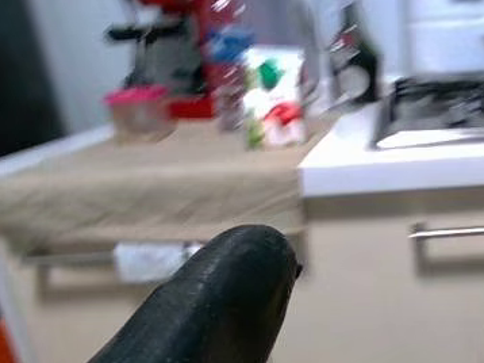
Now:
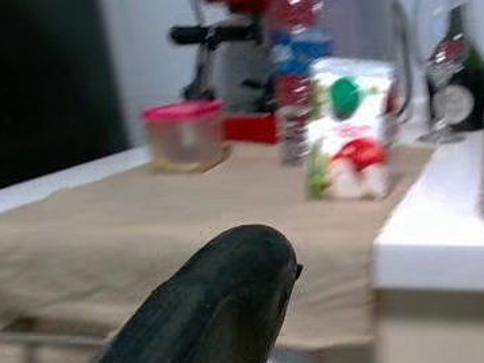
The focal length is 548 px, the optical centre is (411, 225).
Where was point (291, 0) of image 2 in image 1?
[219, 4]
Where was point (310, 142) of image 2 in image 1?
[244, 111]
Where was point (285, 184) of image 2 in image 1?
[228, 143]
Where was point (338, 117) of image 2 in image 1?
[265, 89]
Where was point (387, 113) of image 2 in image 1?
[301, 83]
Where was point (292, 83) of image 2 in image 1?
[223, 69]
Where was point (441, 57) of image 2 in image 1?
[340, 44]
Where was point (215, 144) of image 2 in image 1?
[163, 120]
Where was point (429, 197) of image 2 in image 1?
[335, 141]
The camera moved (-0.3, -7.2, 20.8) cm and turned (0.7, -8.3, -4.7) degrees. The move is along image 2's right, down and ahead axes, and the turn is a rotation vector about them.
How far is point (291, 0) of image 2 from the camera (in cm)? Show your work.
Same point in image 1: (219, 4)
Lens distortion: small
Corrected for the turn = (219, 4) rotated by (-0.7, 8.3, 4.7) degrees = (322, 8)
Disparity in x = 322 - 291 = 31 px
Pixels from centre = 322 - 411 = -89 px
Depth = (focal length × move right - pixels from centre × move ahead) / disparity = (548 × (-0.3) - (-89) × 20.8) / 31 = (-164.4 - (-1851.2)) / 31 = 1686.8 / 31 = 54.4 cm
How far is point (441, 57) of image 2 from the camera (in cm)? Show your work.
Same point in image 1: (340, 44)
Lens distortion: small
Corrected for the turn = (340, 44) rotated by (-0.7, 8.3, 4.7) degrees = (434, 51)
Disparity in x = 434 - 441 = -7 px, too small to triangulate
Estimated depth ≈ 72.2 cm
